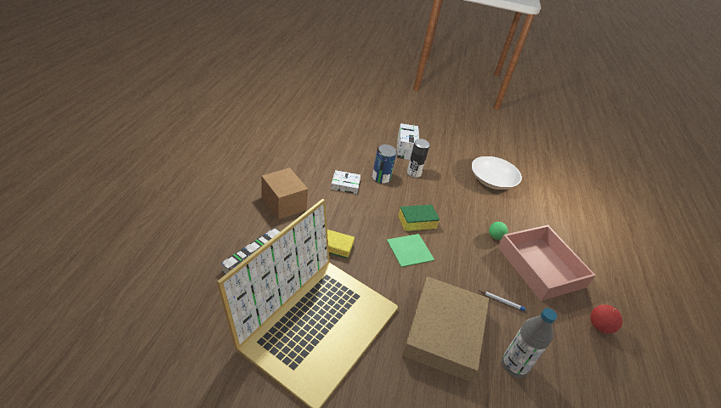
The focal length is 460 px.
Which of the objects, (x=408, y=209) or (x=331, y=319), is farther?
(x=408, y=209)

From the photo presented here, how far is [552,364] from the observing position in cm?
112.2

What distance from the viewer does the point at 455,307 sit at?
3.761 ft

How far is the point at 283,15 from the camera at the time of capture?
8.582ft

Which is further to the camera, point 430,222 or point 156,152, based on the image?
point 156,152

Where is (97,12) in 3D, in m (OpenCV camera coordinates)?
(-1.329, -0.968, 2.304)

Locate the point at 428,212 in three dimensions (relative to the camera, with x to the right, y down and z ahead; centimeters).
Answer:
(21.1, 2.5, 142.6)

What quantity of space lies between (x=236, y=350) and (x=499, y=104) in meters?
1.60

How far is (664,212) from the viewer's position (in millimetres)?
1668

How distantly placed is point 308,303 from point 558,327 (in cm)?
66.3

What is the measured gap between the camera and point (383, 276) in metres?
1.26

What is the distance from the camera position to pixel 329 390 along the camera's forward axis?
0.98m

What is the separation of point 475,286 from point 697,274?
0.76 m

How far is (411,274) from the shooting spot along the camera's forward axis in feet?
4.20

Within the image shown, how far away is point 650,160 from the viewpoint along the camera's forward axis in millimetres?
1945

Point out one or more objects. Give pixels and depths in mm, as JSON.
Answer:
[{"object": "bin", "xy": [545, 262], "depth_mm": 1384}, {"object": "sponge", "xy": [339, 244], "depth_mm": 1284}, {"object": "box", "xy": [406, 140], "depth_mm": 1657}]

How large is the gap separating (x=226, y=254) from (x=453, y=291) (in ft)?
2.02

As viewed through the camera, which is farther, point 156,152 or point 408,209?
point 156,152
